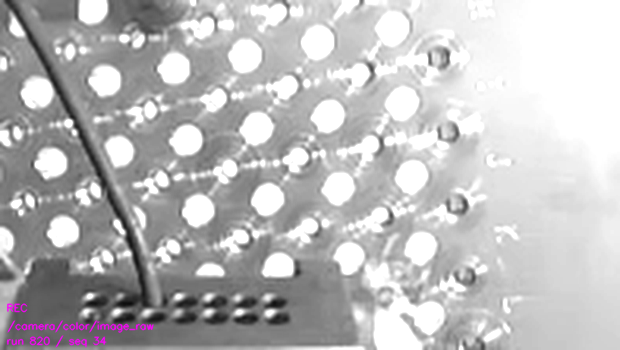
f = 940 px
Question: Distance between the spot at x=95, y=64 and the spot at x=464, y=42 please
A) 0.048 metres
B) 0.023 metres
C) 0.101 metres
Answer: C) 0.101 metres

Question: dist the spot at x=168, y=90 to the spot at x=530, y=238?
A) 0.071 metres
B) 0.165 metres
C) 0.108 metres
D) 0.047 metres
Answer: C) 0.108 metres

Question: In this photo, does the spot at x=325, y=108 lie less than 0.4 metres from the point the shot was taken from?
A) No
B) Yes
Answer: B) Yes

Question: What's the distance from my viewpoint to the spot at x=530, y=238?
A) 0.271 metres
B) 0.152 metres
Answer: A) 0.271 metres

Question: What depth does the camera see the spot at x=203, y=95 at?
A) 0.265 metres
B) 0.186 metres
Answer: A) 0.265 metres

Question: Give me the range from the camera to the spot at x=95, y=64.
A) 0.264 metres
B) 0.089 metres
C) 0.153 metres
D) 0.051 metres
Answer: A) 0.264 metres

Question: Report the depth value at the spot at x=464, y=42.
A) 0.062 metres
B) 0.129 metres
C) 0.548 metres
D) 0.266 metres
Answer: D) 0.266 metres

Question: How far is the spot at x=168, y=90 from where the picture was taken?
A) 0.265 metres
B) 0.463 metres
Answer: A) 0.265 metres

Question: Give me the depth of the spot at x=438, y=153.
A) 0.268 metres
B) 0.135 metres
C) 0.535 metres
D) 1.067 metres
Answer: A) 0.268 metres

